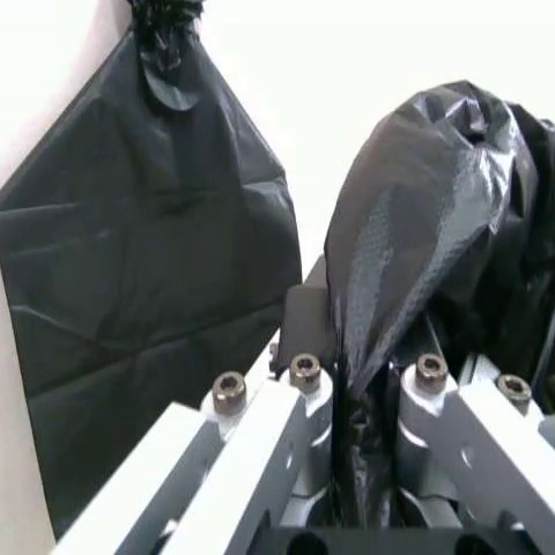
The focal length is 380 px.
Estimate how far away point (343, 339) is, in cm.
10.3
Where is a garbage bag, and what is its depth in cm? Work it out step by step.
Location: (146, 226)
Edges: (5, 286), (295, 229)
Span in the image = sqrt((295 - 5)^2 + (286 - 229)^2) = 296 px
Real span ≈ 30.0 cm
Distance from the camera = focal length * real span / span in the image = 380 * 30.0 / 296 = 38.5 cm
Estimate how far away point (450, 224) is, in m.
0.101
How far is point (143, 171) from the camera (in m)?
0.365
